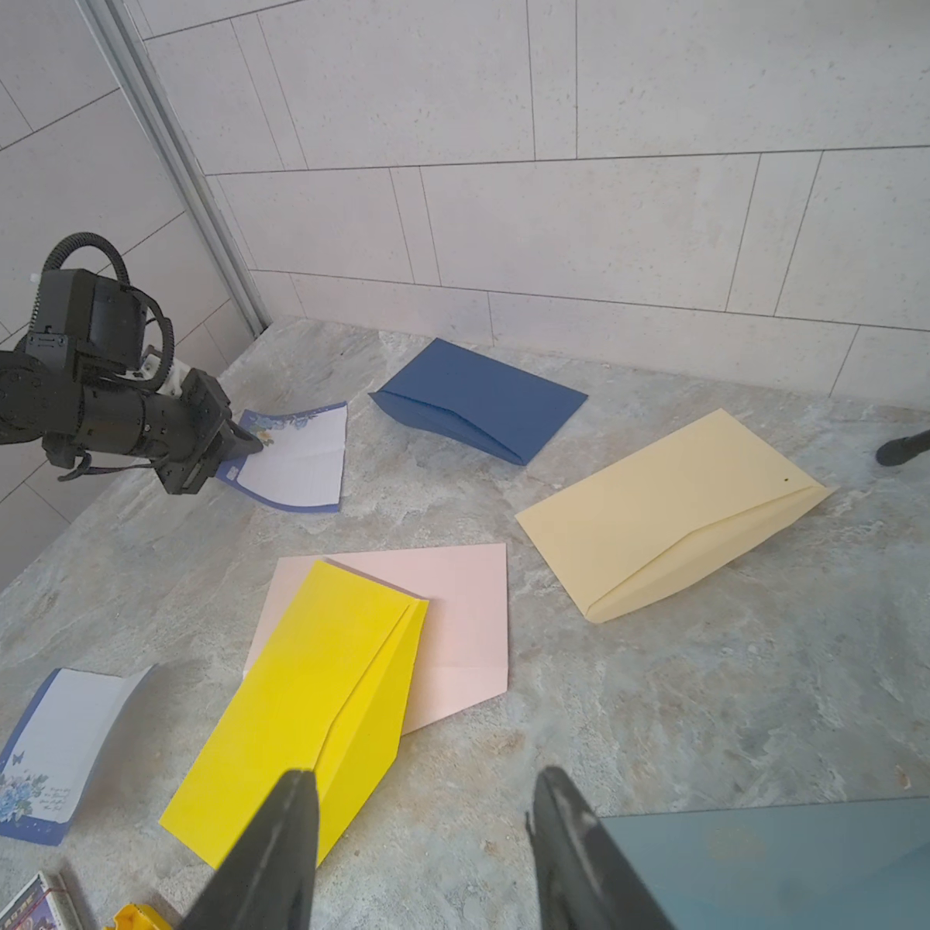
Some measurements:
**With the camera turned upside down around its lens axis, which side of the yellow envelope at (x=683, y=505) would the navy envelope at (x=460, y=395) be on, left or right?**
right

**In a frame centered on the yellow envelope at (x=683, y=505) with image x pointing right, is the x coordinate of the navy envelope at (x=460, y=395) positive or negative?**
negative

